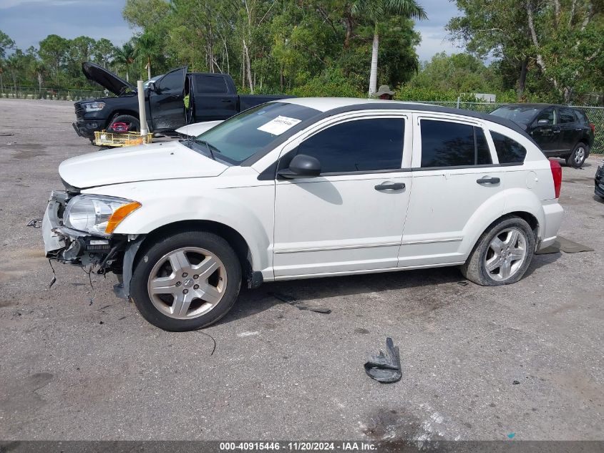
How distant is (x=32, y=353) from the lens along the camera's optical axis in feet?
11.8

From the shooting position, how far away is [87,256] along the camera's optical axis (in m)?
3.80

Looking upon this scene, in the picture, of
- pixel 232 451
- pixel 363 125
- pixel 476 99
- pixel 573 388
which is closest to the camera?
pixel 232 451

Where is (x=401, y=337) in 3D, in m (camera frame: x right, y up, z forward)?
(0.78, -0.88, 4.09)

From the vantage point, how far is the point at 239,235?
4.06 m

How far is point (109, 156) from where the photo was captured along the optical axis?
4.39m

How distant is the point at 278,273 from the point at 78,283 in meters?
1.94

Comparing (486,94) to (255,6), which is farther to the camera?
(255,6)

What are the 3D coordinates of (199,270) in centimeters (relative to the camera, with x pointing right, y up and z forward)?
(-78, -34, 391)

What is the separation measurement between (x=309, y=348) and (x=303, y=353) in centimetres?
9

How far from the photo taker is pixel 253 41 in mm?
49216

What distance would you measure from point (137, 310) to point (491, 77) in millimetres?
72940

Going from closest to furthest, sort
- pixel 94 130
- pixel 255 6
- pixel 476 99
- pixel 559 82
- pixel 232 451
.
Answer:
pixel 232 451
pixel 94 130
pixel 476 99
pixel 559 82
pixel 255 6

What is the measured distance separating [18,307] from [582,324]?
4.77 m

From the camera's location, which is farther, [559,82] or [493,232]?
[559,82]

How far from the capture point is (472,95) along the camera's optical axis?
69.0 feet

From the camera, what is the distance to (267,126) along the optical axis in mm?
4613

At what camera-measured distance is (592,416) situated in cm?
323

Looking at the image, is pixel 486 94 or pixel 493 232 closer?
pixel 493 232

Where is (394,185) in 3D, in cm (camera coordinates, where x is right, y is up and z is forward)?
(80, 35, 444)

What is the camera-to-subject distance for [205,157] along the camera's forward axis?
434 cm

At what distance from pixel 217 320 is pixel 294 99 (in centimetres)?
239

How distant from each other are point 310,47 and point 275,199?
39727 millimetres
